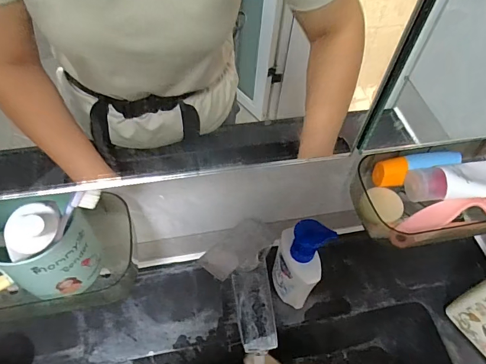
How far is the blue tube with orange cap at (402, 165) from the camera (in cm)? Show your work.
Edge pixels: (371, 177), (461, 158)
Physical size ≈ 10.8 cm
Size in pixels = √((461 − 371)² + (177 − 158)²) = 92 px
Focal length ≈ 380 px
Depth = focal length × physical size / size in pixels = 380 × 10.8 / 92 = 44.6 cm
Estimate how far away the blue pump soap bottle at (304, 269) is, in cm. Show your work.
Edge pixels: (315, 220), (283, 301)
Physical size ≈ 11.0 cm
Size in pixels = √((315 − 283)² + (301 − 220)²) = 87 px
Depth = focal length × physical size / size in pixels = 380 × 11.0 / 87 = 48.0 cm
